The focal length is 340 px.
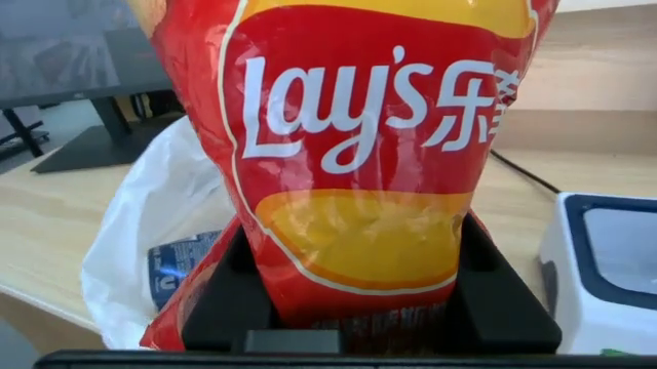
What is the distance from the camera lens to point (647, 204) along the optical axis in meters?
0.226

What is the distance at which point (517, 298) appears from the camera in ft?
0.240

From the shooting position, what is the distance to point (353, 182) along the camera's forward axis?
6.1 cm

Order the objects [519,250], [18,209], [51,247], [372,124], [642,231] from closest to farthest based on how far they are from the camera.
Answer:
[372,124] < [642,231] < [519,250] < [51,247] < [18,209]

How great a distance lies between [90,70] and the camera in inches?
23.79

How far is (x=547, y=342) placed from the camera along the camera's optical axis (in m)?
0.064

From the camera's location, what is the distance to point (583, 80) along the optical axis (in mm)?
494

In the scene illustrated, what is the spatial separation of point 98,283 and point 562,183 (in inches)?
17.39

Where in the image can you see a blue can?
(181, 268)

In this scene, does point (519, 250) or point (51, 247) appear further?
point (51, 247)

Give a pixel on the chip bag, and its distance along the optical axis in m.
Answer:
(358, 154), 0.060 m

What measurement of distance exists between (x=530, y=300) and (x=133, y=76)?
692 mm

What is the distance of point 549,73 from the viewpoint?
50.5cm

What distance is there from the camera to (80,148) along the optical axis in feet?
2.296

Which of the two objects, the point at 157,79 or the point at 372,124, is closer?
the point at 372,124

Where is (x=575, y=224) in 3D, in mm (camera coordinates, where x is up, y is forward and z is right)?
(-29, 229, 173)

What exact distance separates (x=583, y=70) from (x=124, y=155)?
0.780 meters

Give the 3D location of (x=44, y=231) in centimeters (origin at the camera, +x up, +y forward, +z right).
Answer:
(-6.8, 47.4, -40.1)

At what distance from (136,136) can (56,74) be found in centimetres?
16.7
